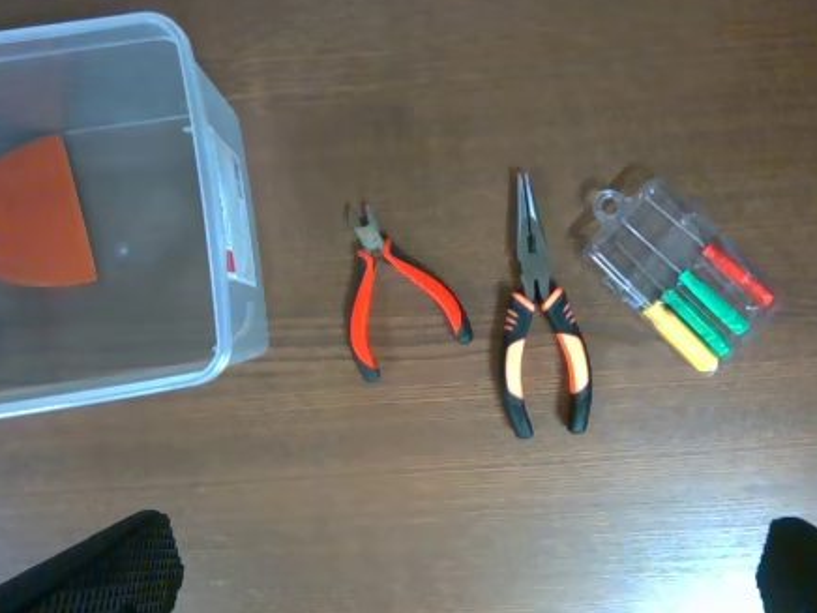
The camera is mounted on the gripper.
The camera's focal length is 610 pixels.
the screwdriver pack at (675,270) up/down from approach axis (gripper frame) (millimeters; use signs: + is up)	-61
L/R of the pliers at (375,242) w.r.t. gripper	left
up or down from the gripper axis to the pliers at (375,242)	down
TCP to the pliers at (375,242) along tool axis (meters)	0.302
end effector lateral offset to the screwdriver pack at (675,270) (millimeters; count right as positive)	131
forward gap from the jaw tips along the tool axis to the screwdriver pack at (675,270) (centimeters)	29.9
